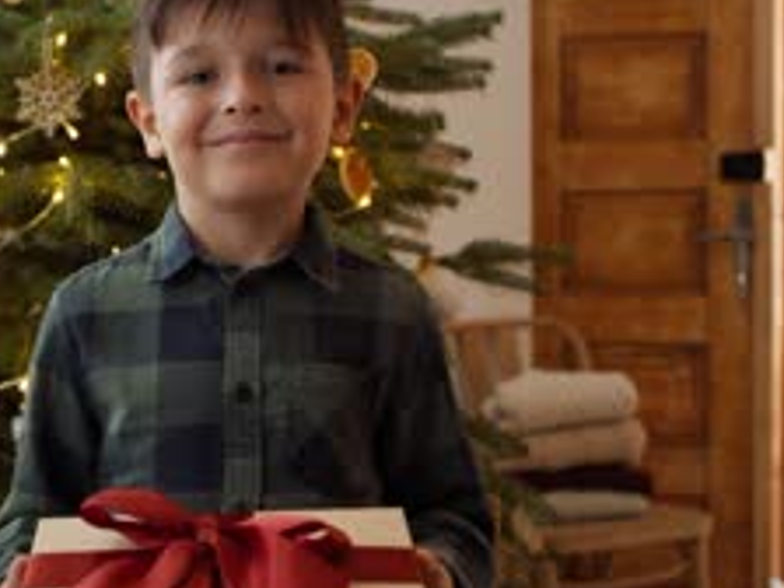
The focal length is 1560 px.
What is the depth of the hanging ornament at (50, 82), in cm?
183.8
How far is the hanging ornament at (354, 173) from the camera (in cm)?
185.4
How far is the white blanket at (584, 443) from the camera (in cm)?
324.2
